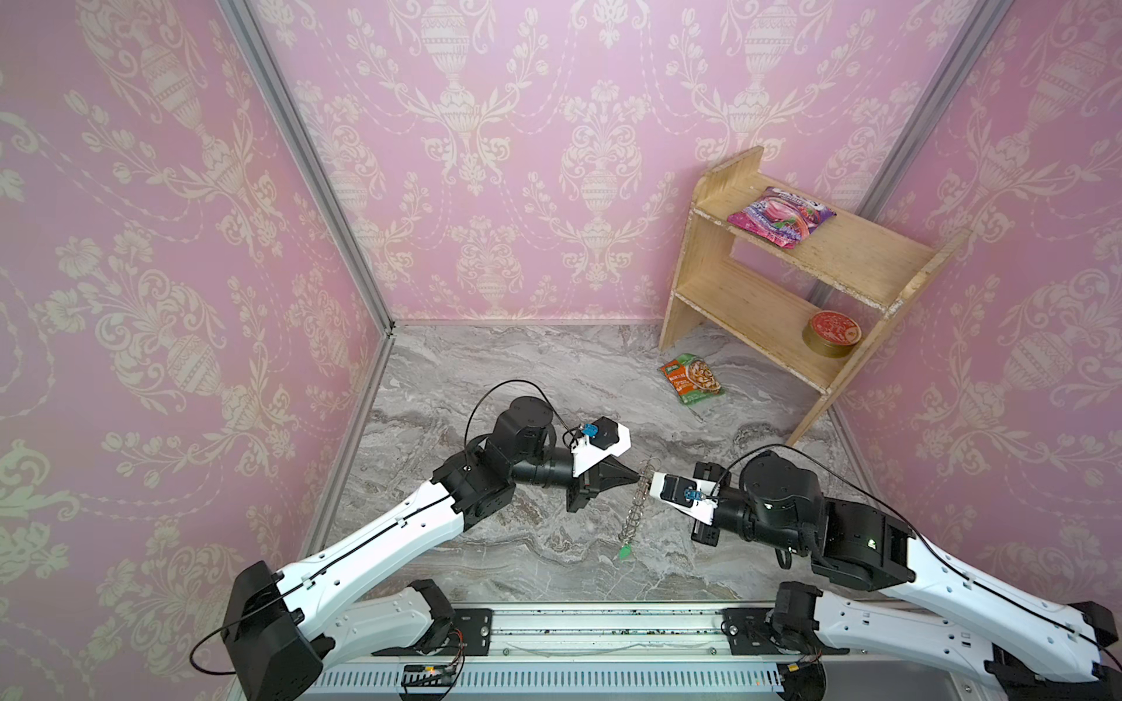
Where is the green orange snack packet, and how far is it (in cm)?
(693, 380), 109.1 cm
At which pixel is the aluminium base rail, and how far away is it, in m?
(731, 642), 0.732 m
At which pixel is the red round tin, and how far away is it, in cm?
(832, 333), 86.6 cm
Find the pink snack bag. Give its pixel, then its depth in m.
(782, 217), 0.767 m
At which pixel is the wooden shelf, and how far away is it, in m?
(822, 338), 0.861 m
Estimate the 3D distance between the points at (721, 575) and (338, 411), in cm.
91.1
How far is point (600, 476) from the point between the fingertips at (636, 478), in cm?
7.7
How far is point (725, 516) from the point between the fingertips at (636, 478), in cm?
14.2
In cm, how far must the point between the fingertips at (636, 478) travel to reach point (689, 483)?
14.5
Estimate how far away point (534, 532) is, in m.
0.862
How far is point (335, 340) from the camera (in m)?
1.024
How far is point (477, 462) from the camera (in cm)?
55.3
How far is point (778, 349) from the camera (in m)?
0.890
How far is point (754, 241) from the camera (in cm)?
77.8
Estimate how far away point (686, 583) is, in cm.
79.7
